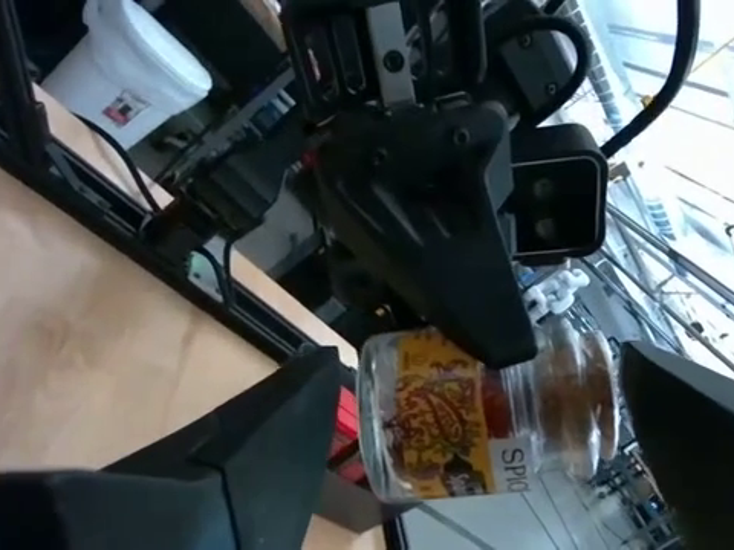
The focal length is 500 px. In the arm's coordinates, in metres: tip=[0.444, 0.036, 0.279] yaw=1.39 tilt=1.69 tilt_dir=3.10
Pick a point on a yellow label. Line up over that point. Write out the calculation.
Yellow label: at (442, 459)
Going straight down, the gripper lands at: (475, 361)
Gap right in the image ≈ 0.011 m (measured parallel to the ground, though from here the point appears left of the landing spot)
Gap up in the image ≈ -0.006 m
Image right, in the arm's axes = (cos(yaw), sin(yaw)) = (cos(1.39), sin(1.39)) = (0.180, 0.984)
Image up, in the arm's axes = (-sin(yaw), cos(yaw)) = (-0.984, 0.180)
Move = gap right * image right + gap up * image up = 0.011 * (0.180, 0.984) + (-0.006) * (-0.984, 0.180) = (0.008, 0.010) m
Goal = tip + move = (0.444, 0.036) + (0.008, 0.010) = (0.452, 0.046) m
Distance to move = sqrt(0.008^2 + 0.010^2) = 0.013 m
Lined up to begin with (within 0.02 m)? 0.013 < 0.02, so yes
